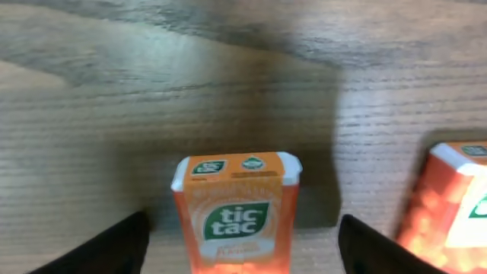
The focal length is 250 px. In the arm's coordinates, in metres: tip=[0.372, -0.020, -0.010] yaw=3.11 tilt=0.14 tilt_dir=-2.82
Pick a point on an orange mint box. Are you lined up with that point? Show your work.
Orange mint box: at (237, 217)
Spot straight below the gripper: (238, 228)
Gap right in the picture ≈ -0.002 m
Gap up in the picture ≈ 0.019 m
Picture right, in the arm's axes = (cos(yaw), sin(yaw)) = (cos(3.11), sin(3.11)) = (-1.000, 0.032)
Picture up, in the arm's axes = (-sin(yaw), cos(yaw)) = (-0.032, -1.000)
Move = gap right × picture right + gap up × picture up = -0.002 × (-1.000, 0.032) + 0.019 × (-0.032, -1.000) = (0.001, -0.019) m
New position = tip + move = (0.372, -0.020) + (0.001, -0.019) = (0.373, -0.039) m
Length of the move = √(0.001² + (-0.019)²) = 0.019 m
Lined up (within 0.02 m)? 0.019 < 0.02, so yes
